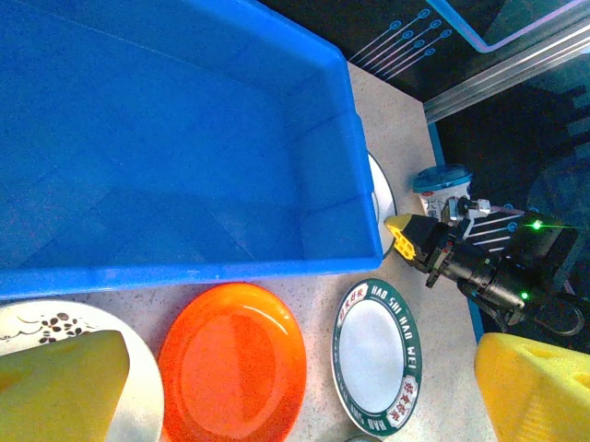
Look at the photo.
Range to the surface at (x=80, y=26)? Round it. Don't use digits.
Twenty-nine centimetres
Is the surface at (x=521, y=101) nearer to the camera than the surface at (x=313, y=45), or the other way round?
The surface at (x=313, y=45)
Pick the nearer of the surface at (x=489, y=181) and the surface at (x=379, y=26).
The surface at (x=379, y=26)
Find the difference in distance from the camera, the surface at (x=335, y=304) versus the surface at (x=183, y=150). Round it. Don't use digits.
Ten centimetres
